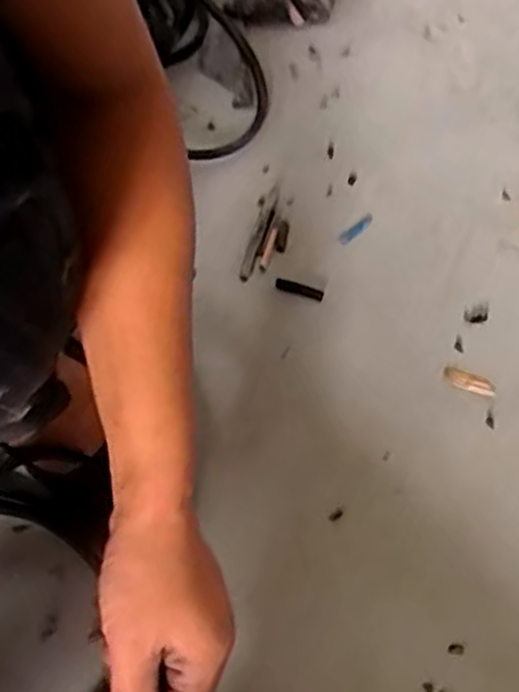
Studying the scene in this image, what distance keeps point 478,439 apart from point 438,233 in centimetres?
19.2

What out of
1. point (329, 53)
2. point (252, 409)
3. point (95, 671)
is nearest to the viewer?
point (95, 671)

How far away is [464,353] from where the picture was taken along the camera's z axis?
0.600 m

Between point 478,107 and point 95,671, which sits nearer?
point 95,671

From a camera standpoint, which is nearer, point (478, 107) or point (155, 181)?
point (155, 181)

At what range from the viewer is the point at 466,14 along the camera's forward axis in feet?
2.546

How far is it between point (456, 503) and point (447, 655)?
108 millimetres

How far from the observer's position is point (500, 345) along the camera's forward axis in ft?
1.976

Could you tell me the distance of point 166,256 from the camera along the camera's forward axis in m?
0.380

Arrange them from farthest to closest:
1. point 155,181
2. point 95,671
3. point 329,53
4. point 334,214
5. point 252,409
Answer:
point 329,53 > point 334,214 > point 252,409 > point 95,671 > point 155,181

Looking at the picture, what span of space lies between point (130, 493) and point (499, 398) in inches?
12.90

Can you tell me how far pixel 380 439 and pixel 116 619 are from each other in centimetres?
26.5

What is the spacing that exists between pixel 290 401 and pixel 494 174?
0.962 ft

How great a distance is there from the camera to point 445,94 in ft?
2.367

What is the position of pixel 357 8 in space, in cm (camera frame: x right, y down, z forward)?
(10.4, -34.7, 80.1)

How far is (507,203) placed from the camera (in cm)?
67.1

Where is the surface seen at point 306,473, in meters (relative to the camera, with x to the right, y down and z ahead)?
(0.035, 0.095, 0.555)

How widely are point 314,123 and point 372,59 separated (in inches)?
4.02

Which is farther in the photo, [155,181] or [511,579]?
[511,579]

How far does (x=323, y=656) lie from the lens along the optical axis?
492mm

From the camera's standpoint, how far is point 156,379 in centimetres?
37.7

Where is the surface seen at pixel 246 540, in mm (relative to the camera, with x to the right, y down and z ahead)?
(-9, 139, 534)

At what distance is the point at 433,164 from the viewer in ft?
2.268
